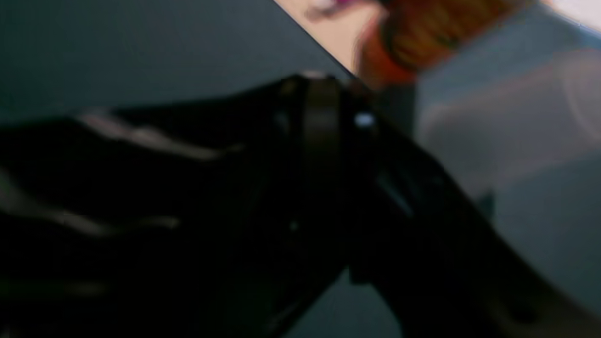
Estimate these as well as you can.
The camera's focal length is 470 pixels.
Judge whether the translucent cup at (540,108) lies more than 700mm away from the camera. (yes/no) no
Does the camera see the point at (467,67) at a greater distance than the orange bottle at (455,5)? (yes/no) yes
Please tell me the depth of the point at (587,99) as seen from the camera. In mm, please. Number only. 267
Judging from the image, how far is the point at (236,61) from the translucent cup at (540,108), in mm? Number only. 205
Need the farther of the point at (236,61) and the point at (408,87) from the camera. point at (408,87)
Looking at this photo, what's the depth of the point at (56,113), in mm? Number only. 273
